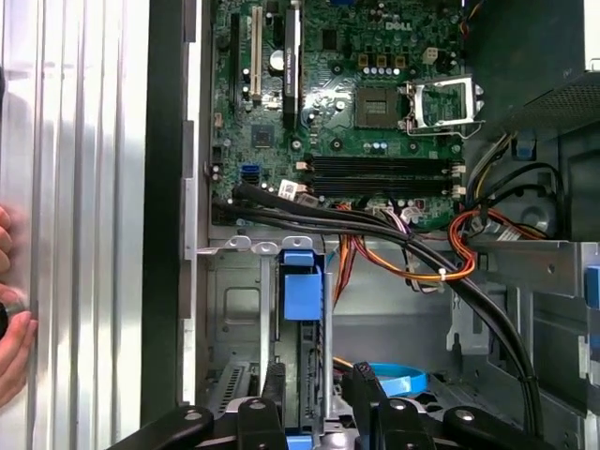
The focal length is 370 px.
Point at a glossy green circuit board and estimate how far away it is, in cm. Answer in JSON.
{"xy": [361, 46], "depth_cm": 36.3}
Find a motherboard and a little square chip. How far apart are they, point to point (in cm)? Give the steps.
Motherboard: pixel (315, 112), depth ~ 35.7 cm
Little square chip: pixel (376, 103), depth ~ 36.0 cm
Gap across the image ~ 6.0 cm
Depth gap = 36.0 - 35.7 = 0.3 cm
Total distance = sqrt(gap across the image**2 + depth gap**2) = sqrt(6.0**2 + 0.3**2) = 6.0 cm
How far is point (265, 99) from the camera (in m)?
0.36
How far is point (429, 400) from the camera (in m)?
0.32
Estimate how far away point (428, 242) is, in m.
0.36
